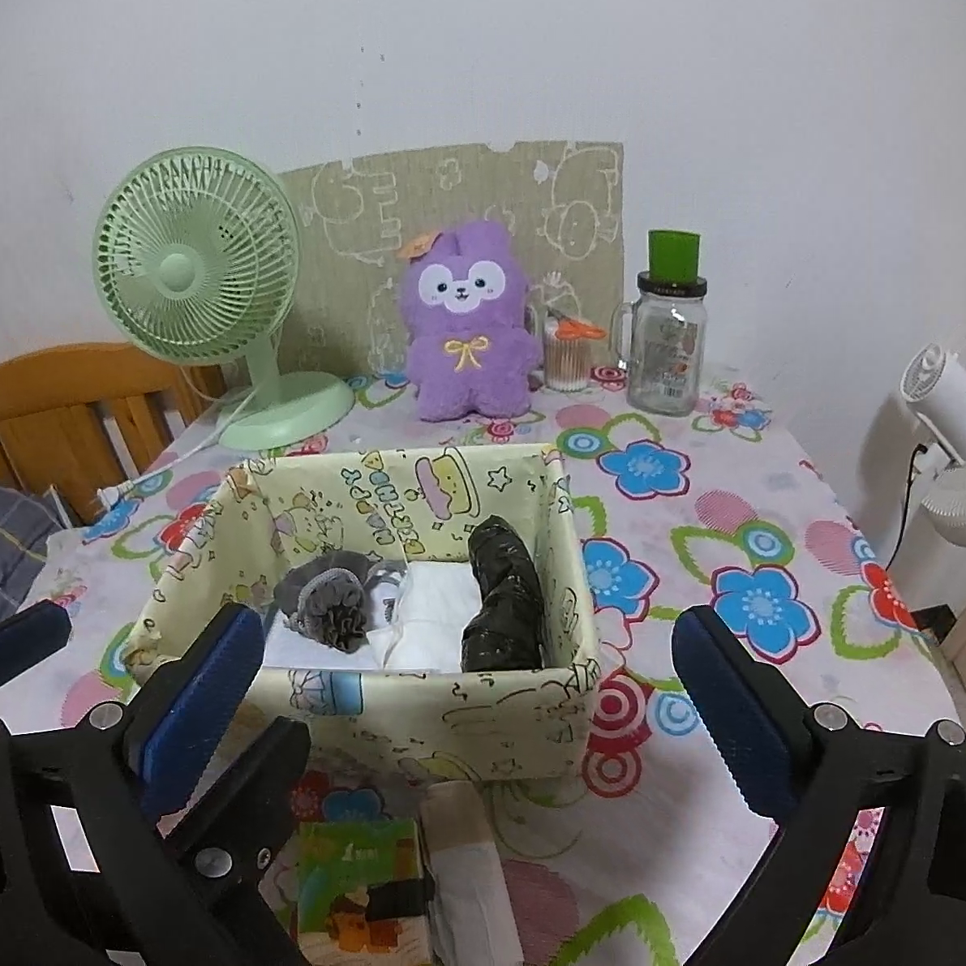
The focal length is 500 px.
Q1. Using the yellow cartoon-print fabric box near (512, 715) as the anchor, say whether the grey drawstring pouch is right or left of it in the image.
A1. left

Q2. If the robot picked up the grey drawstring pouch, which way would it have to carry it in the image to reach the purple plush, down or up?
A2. up

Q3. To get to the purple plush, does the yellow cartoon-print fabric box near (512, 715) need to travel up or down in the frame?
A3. up

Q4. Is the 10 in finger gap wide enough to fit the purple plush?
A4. yes

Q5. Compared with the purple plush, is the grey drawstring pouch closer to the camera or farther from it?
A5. closer

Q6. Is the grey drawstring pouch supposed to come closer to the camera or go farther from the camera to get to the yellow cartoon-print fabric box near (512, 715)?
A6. closer

